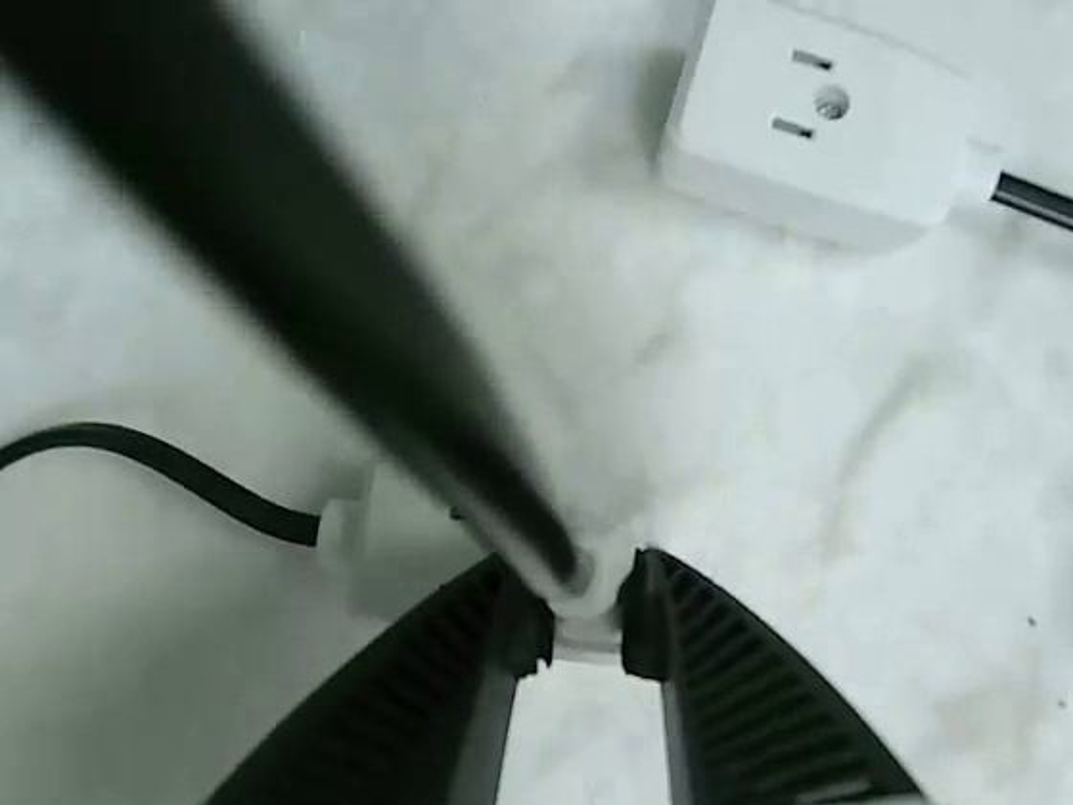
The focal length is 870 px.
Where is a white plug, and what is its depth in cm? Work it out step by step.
Pixel: (815, 125)
Endpoints: (680, 79), (994, 186)
Size in the image = √((994 − 680)² + (186 − 79)²) = 332 px
Physical size ≈ 6.0 cm
Distance = focal length × physical size ÷ size in the image = 870 × 6.0 ÷ 332 = 15.7 cm
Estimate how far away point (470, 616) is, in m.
0.114
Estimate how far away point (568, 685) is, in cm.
15.7
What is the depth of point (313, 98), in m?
0.168
